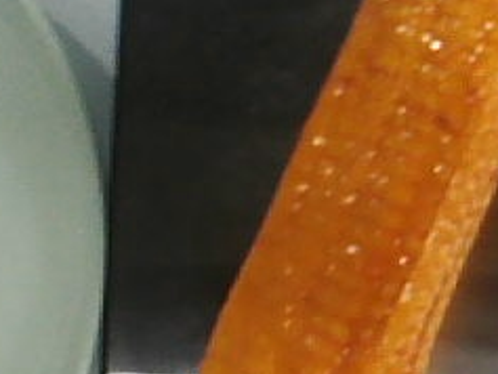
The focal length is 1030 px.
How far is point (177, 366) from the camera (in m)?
0.233
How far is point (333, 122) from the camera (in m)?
0.186
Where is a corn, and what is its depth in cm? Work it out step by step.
Position in the image: (314, 370)
Opposite edges: (301, 136), (486, 206)
Span in pixels = sqrt((486 - 301)^2 + (206 - 136)^2) = 198 px
True span: about 3.7 cm
Distance = focal length * true span / span in pixels = 1030 * 3.7 / 198 = 19.2 cm
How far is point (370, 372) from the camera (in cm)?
18.6
